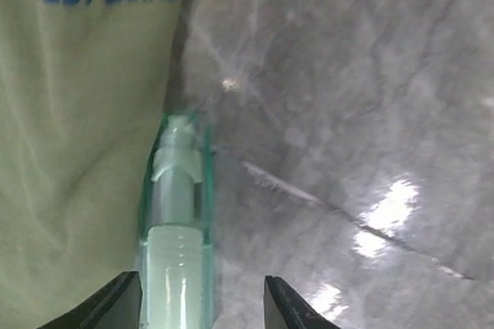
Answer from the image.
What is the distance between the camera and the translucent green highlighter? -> 6.2 in
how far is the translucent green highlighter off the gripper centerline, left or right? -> left by 0.3 in
